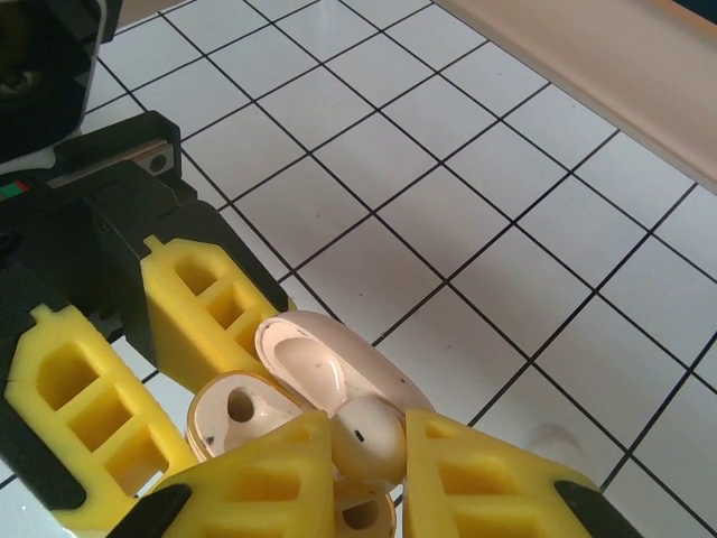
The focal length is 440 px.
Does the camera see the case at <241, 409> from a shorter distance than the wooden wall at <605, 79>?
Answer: Yes
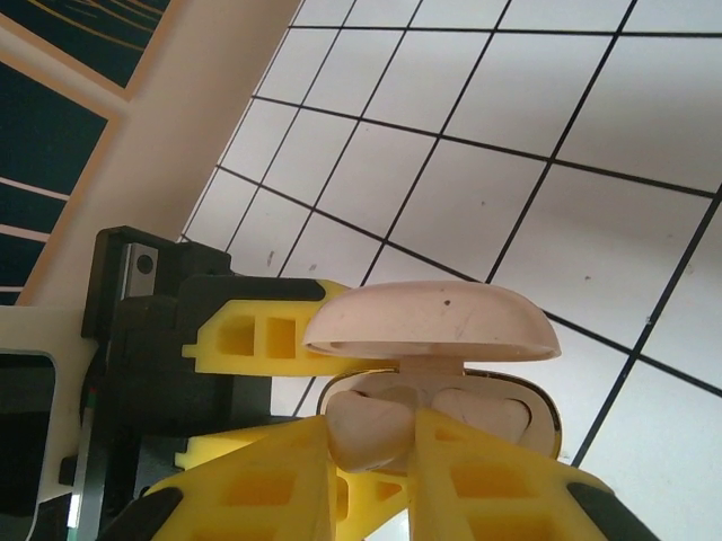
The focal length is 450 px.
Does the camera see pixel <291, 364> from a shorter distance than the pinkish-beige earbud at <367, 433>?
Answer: No
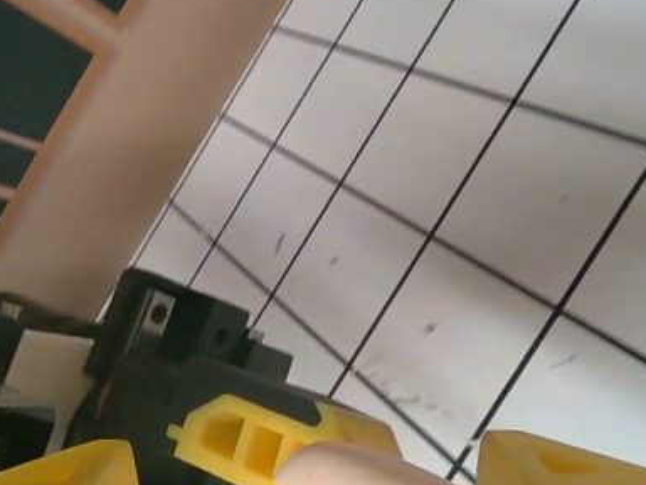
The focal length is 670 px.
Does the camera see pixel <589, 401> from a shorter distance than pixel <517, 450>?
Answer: No
